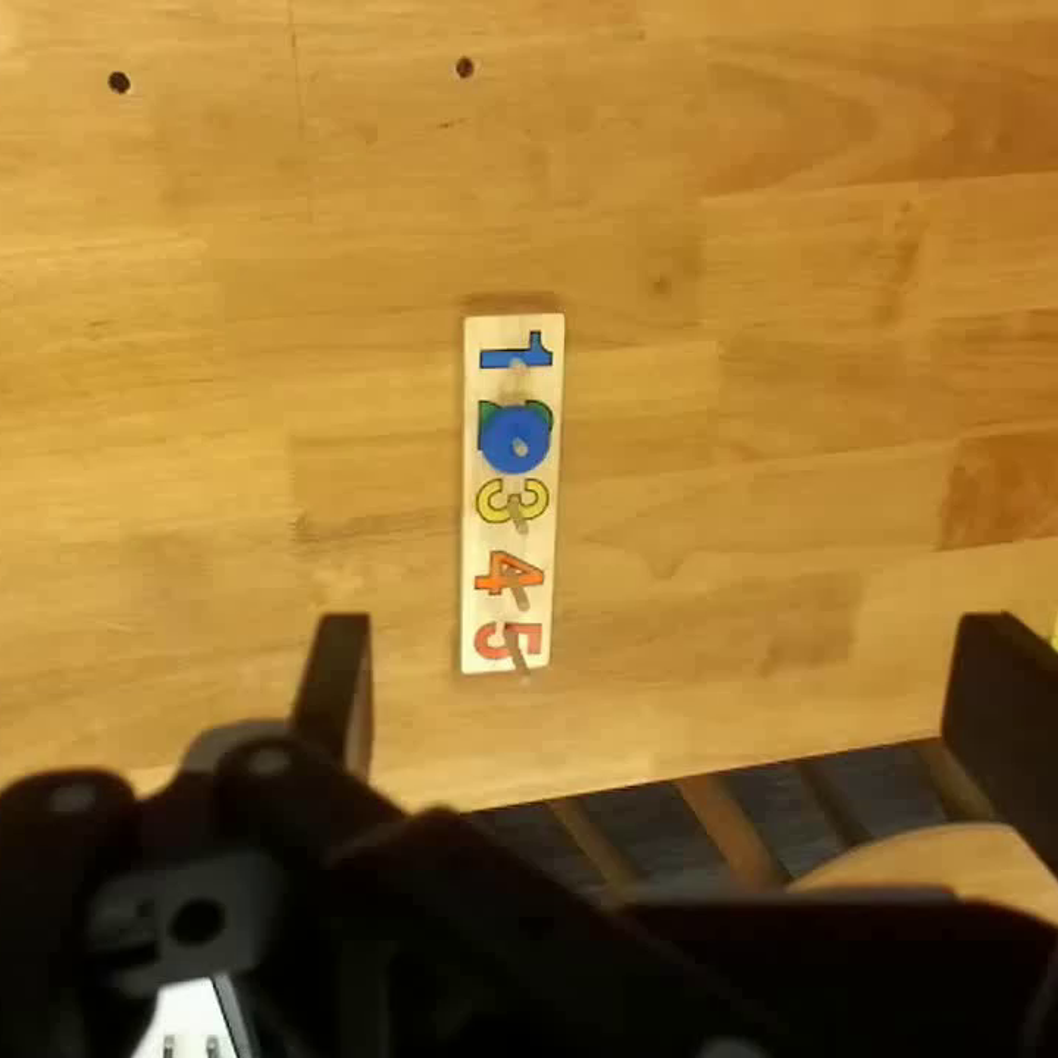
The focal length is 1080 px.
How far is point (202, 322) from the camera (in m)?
0.54
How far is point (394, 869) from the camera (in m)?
0.09
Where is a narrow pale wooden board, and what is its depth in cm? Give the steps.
Location: (501, 387)
Opposite edges: (462, 492), (562, 494)
Size in pixels = sqrt((562 - 462)^2 + (494 - 492)^2) = 100 px
Actual size ≈ 5.7 cm
Depth = focal length * actual size / size in pixels = 1080 * 5.7 / 100 = 61.6 cm
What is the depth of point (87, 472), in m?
0.56
